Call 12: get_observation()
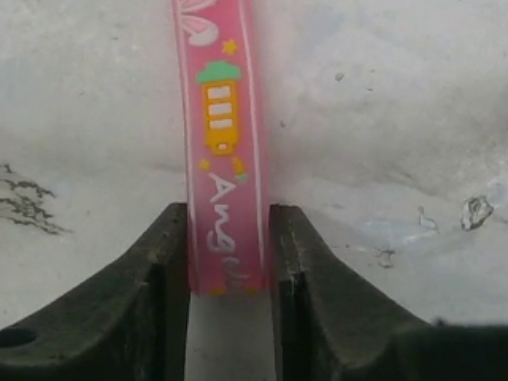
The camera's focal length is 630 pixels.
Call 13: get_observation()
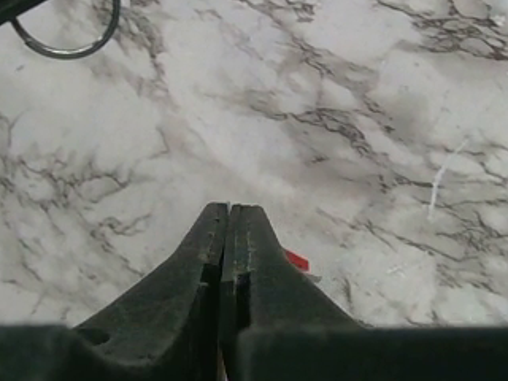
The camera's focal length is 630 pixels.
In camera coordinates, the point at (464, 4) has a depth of 301 mm.
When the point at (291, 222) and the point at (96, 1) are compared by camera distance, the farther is the point at (96, 1).
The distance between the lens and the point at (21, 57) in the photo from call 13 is 390 mm.
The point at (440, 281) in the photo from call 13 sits 267 mm from the camera.
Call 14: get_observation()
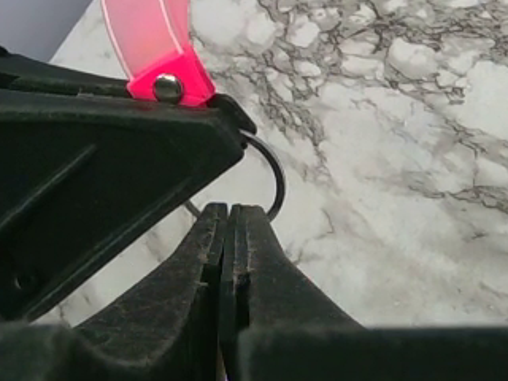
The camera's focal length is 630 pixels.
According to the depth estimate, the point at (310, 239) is 370 mm from the camera.
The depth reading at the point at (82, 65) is 592 mm.
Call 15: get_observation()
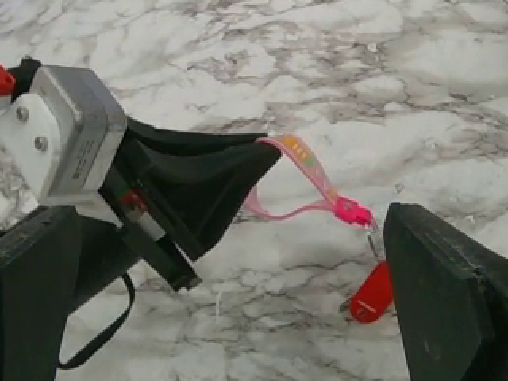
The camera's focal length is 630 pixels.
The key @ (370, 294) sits 422 mm from the camera.
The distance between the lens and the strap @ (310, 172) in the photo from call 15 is 385 mm.
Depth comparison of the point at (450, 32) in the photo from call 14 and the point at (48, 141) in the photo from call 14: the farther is the point at (450, 32) in the photo from call 14.
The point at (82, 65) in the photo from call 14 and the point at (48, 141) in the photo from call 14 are 466 mm apart.
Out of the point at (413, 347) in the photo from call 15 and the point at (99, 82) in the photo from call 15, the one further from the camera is the point at (99, 82) in the photo from call 15.
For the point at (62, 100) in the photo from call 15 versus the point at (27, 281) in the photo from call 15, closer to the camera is the point at (27, 281) in the photo from call 15.
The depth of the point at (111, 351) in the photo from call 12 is 69 mm.
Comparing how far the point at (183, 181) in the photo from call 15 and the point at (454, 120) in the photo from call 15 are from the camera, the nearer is the point at (183, 181) in the photo from call 15.
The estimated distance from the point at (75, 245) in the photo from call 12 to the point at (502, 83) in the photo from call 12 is 112 mm.
